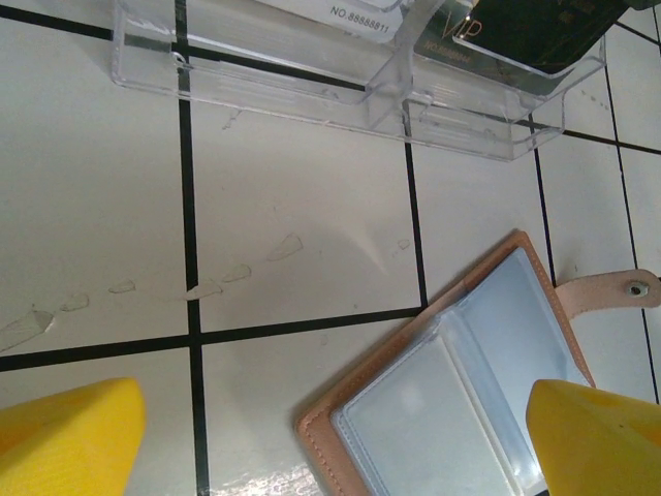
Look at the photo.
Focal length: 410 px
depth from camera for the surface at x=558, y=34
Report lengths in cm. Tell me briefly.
17.2 cm from the camera.
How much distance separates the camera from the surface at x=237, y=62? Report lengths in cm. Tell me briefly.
15.2 cm from the camera.
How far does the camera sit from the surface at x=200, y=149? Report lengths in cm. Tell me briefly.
Estimated at 14.1 cm.
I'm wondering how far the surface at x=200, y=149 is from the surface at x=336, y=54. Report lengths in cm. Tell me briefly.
It comes to 7.6 cm.
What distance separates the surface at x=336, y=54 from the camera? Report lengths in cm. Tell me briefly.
17.4 cm or so.
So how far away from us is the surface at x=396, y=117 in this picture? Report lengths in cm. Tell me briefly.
Looks like 18.7 cm.
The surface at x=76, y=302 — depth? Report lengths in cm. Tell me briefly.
Roughly 11.8 cm from the viewpoint.
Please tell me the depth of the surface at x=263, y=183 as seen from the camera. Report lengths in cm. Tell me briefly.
I'd estimate 15.2 cm.
